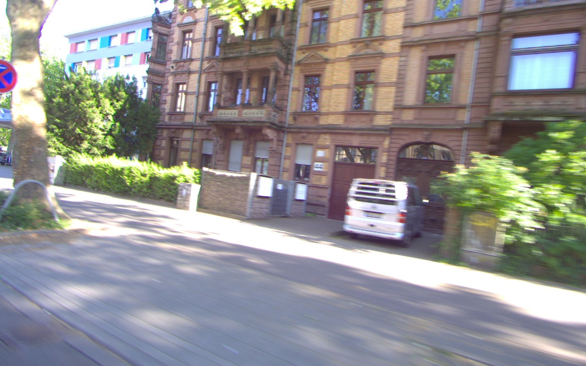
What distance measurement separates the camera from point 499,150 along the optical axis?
12734mm

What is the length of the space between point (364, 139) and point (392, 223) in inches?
283

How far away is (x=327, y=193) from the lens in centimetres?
1639

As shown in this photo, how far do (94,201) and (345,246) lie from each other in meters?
10.2

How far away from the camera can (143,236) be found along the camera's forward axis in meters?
7.04

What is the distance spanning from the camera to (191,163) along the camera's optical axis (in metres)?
21.6

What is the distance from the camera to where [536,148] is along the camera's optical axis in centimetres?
958

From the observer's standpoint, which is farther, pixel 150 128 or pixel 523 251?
pixel 150 128

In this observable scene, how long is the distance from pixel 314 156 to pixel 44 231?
12.5 metres

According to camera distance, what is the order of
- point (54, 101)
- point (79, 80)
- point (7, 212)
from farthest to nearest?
point (79, 80) > point (54, 101) > point (7, 212)

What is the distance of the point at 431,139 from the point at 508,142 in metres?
2.90

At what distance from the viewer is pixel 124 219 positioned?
9144 millimetres

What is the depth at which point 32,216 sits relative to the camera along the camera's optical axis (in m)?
6.62

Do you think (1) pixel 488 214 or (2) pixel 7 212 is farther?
(1) pixel 488 214

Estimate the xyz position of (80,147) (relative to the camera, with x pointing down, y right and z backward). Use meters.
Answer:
(-1.88, -11.75, -18.18)

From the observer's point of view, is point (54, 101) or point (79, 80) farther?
point (79, 80)

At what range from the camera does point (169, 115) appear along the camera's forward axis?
74.6 ft

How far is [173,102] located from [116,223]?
16327mm

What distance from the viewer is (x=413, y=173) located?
14.8 metres

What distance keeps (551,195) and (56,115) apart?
21710 millimetres

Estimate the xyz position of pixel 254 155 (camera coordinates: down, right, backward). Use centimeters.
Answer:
(-152, -225, -1889)

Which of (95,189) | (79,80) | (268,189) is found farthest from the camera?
(79,80)

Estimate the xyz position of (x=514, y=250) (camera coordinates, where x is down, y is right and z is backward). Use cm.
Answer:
(158, 540, -763)
